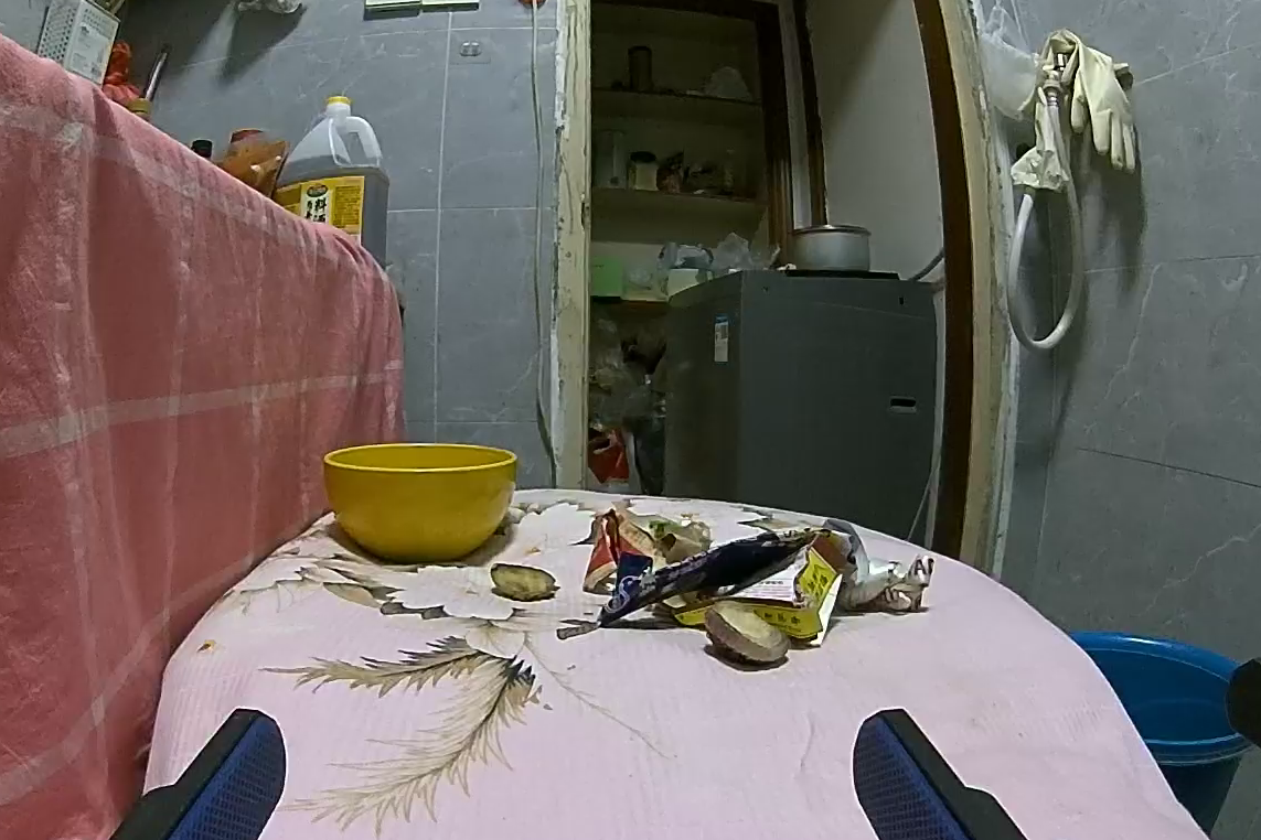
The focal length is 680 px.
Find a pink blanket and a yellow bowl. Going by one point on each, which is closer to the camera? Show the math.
Pink blanket: at (15, 378), depth: about 15.8 cm
Yellow bowl: at (407, 503), depth: about 41.2 cm
Comparison: 15.8 < 41.2
Answer: pink blanket
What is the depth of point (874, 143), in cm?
146.5
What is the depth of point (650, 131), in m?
1.982
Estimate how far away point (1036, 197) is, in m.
0.818
